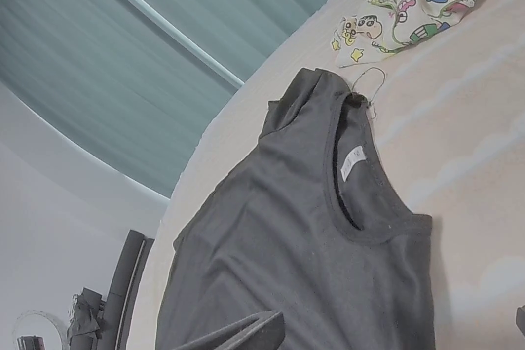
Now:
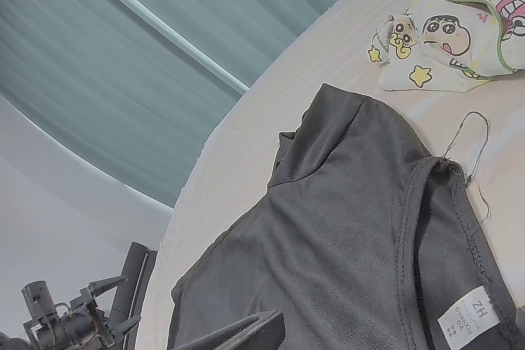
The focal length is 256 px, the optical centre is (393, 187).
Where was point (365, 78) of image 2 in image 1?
[328, 60]
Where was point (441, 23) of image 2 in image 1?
[366, 20]
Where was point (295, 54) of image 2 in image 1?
[285, 49]
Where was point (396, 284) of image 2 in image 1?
[324, 160]
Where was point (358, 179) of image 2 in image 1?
[314, 117]
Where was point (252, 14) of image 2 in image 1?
[247, 14]
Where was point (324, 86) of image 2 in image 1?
[302, 69]
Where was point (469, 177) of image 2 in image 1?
[369, 103]
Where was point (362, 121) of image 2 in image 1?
[322, 86]
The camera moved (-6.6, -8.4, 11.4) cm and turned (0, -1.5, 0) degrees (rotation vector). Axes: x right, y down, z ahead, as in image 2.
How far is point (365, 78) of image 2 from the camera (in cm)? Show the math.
In image 1: (328, 60)
Lens distortion: too large to triangulate
Estimated depth ~ 31.3 cm
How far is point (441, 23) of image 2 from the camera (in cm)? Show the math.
In image 1: (366, 20)
Lens distortion: too large to triangulate
Estimated depth ~ 18.4 cm
